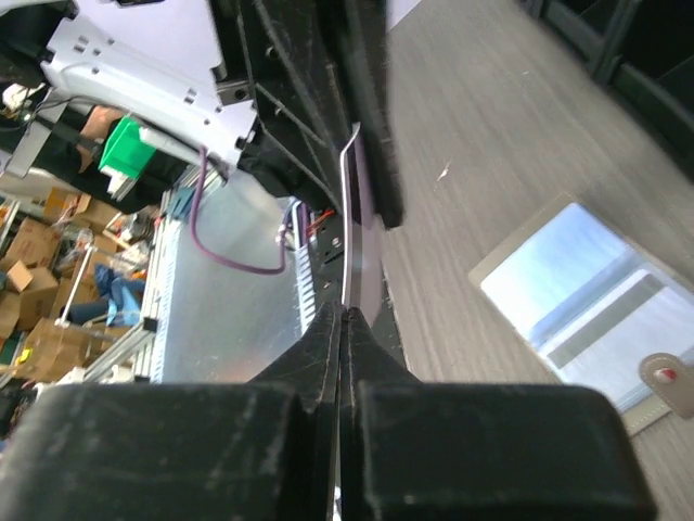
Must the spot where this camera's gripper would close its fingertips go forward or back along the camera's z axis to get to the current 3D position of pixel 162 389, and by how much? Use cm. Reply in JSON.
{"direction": "back", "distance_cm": 11.6}

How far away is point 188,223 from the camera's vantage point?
88.8cm

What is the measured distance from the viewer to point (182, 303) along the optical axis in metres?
0.760

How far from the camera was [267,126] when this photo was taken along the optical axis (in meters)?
0.194

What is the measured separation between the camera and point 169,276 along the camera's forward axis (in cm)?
84.8

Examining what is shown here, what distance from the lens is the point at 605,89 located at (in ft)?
1.068

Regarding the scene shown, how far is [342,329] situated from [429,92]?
468 mm

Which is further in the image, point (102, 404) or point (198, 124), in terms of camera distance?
point (198, 124)

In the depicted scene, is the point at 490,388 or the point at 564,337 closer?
the point at 490,388

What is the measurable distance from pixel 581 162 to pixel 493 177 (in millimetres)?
77

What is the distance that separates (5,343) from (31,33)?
11.467 ft

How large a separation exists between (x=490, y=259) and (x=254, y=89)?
0.248m

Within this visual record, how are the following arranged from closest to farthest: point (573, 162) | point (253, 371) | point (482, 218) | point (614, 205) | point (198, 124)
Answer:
point (614, 205) → point (573, 162) → point (482, 218) → point (198, 124) → point (253, 371)

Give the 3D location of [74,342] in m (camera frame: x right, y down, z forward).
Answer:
(-1.808, 0.542, 2.772)

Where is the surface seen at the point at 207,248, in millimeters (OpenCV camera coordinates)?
(-258, -22, 776)

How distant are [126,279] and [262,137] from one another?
3.034m

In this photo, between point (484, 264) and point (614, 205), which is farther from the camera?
point (484, 264)

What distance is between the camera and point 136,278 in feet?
10.289

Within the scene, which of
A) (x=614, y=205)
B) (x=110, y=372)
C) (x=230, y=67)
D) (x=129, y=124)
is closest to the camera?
(x=230, y=67)

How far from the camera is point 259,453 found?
0.107 feet

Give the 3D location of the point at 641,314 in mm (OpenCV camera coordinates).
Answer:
(186, 34, 268)

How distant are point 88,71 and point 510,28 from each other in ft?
1.428

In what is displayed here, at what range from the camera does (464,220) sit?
1.332ft

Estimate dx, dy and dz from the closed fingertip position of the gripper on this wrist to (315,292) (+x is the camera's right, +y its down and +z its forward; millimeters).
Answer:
(-38, 21, 363)

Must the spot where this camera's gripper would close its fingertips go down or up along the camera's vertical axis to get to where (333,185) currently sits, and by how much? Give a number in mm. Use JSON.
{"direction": "up", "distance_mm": 49}

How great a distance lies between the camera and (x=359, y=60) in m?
0.150

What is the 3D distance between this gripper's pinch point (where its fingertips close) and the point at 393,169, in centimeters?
5.7
